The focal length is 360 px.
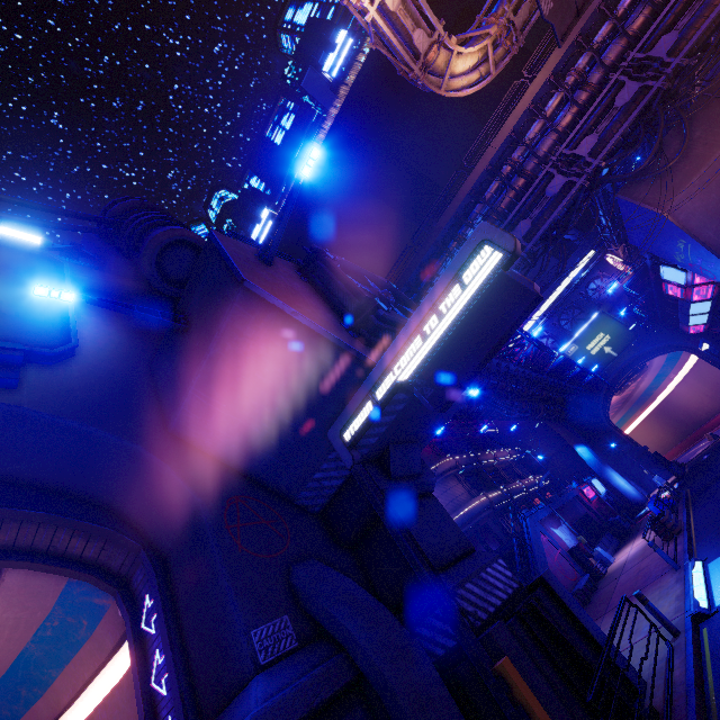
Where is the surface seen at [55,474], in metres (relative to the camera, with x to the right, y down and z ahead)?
(-7.94, 2.98, 9.40)

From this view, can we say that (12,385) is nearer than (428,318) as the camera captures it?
No

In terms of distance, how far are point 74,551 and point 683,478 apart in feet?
153

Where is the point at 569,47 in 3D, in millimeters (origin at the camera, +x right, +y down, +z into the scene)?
(10891, -16206, 18688)

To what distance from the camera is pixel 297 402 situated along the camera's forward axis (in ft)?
30.7

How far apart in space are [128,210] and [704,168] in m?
28.5

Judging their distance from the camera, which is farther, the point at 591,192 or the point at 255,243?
the point at 591,192

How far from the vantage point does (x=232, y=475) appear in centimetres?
1009

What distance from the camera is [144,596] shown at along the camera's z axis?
33.6ft

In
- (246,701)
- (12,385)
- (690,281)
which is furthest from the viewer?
(690,281)

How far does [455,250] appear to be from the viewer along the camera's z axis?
22.9 meters

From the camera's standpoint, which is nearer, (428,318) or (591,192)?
(428,318)

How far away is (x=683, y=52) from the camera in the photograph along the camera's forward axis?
1691 cm

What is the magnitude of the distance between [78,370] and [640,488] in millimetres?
53213

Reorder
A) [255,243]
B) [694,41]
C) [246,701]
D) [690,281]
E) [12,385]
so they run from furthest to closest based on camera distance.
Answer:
[690,281], [694,41], [255,243], [12,385], [246,701]

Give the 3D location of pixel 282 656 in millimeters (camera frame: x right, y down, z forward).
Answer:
(-1547, 5951, 7227)

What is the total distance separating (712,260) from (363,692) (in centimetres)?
2701

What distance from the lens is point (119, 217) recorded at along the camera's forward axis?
16266 millimetres

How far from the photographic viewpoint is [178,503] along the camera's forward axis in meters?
9.26

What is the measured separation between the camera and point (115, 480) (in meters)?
9.64

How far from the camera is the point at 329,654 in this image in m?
7.38

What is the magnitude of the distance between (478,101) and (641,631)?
84986mm

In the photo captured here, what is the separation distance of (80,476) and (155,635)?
15.2ft
